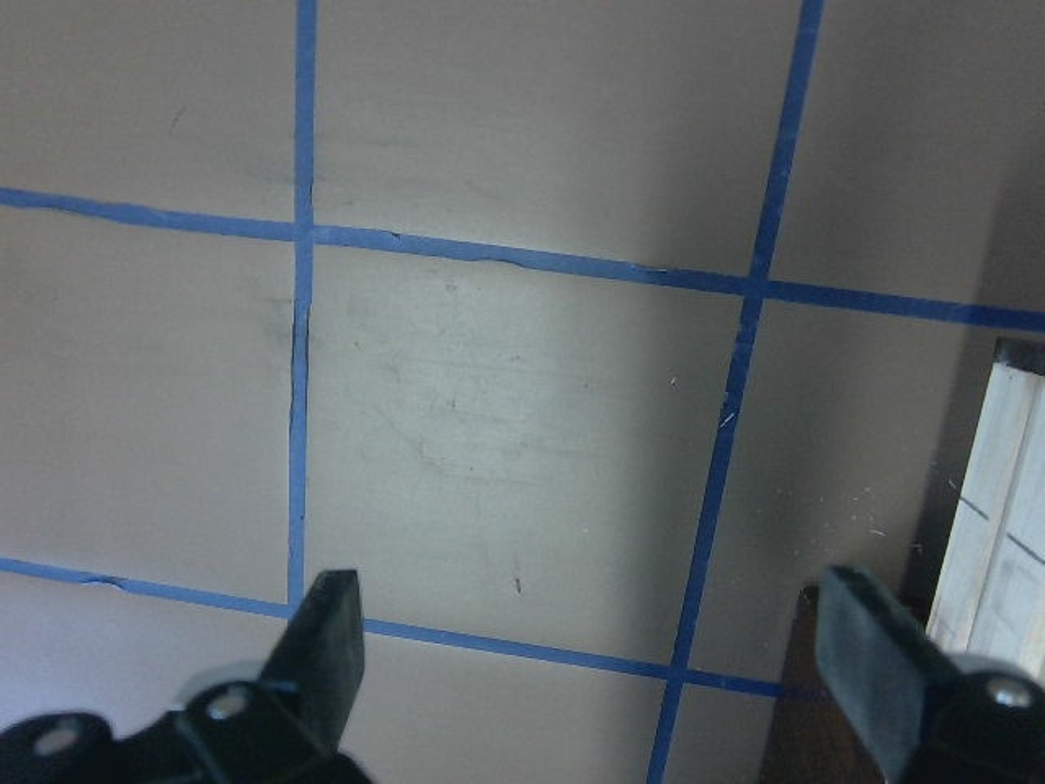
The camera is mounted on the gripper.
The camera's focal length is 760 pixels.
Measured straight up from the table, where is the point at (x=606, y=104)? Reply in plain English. Relative to the table, the height of the point at (x=606, y=104) is 0.0 in.
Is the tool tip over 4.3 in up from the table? Yes.
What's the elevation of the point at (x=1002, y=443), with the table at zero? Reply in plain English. Measured up from the table, the point at (x=1002, y=443) is at 4.9 in.
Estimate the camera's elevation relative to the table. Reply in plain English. The lens's height over the table is 15.7 in.
